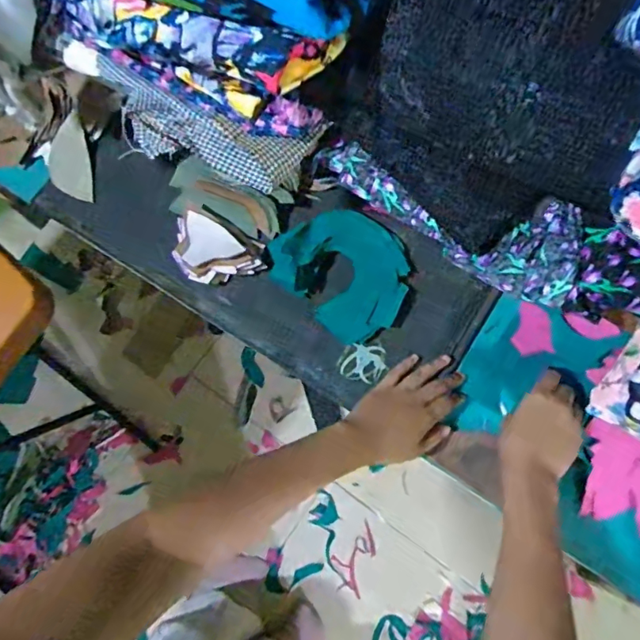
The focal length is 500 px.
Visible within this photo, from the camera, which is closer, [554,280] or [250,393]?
[554,280]

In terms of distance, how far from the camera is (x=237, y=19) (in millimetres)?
239

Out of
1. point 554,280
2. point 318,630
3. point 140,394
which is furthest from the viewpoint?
point 140,394

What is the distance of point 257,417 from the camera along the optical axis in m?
1.167

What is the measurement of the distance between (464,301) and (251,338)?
0.812 ft

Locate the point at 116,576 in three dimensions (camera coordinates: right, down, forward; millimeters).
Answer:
(-436, 547, 1066)

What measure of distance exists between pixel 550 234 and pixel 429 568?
3.292 ft

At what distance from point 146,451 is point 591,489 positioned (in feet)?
3.123

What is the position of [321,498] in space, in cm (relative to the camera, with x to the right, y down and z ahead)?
(0.4, 40.0, 111.9)

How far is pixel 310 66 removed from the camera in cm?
24.6

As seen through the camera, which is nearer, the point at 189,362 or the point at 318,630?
the point at 318,630

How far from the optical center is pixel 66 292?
1.288 meters

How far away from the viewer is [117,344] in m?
1.260

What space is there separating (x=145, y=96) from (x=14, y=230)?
1162mm

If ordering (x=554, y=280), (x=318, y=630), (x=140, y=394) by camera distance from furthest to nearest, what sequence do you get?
(x=140, y=394)
(x=318, y=630)
(x=554, y=280)

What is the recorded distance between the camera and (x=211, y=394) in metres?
1.194

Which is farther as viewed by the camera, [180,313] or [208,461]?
[180,313]

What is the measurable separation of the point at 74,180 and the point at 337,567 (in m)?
0.917

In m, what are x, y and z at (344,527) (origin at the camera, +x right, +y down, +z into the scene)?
(0.055, 0.461, 1.108)

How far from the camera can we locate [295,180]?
582 millimetres

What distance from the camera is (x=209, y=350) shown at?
4.026 feet

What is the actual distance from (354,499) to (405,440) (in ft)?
2.292

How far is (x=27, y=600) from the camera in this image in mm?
1024
